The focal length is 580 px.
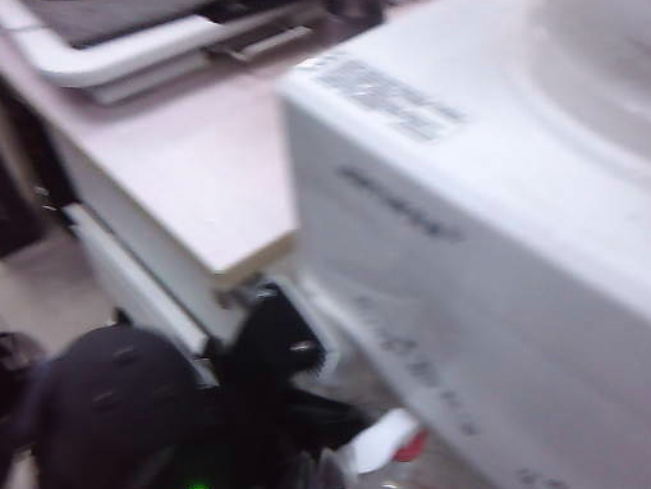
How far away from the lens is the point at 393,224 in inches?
9.22

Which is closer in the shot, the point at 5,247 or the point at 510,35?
the point at 510,35

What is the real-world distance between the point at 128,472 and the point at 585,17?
270 millimetres

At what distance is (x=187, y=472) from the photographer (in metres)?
0.307

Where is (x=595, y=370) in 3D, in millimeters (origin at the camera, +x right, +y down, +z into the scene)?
(88, 41, 185)

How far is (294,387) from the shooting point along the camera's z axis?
0.321 meters

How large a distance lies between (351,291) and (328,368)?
4.0cm

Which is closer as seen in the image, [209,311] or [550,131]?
[550,131]

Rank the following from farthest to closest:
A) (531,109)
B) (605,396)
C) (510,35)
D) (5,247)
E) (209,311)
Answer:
(5,247), (209,311), (510,35), (531,109), (605,396)

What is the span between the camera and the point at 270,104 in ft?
2.050

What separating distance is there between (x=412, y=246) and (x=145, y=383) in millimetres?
127

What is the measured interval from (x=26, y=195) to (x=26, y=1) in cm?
103.0

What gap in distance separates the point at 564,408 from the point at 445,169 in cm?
9.7

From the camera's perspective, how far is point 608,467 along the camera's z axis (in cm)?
20.4

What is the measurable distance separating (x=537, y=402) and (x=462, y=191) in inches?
3.41

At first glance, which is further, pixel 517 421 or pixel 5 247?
pixel 5 247

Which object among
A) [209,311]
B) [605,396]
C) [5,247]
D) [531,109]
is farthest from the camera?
[5,247]

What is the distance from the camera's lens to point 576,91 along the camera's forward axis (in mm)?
215

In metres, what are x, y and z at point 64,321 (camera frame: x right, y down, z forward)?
(-0.614, 0.183, 1.430)

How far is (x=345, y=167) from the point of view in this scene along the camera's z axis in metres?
0.241

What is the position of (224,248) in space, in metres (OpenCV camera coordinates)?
(-0.081, 0.004, 0.475)

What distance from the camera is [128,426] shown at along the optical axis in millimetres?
249

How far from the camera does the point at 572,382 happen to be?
19.6 cm
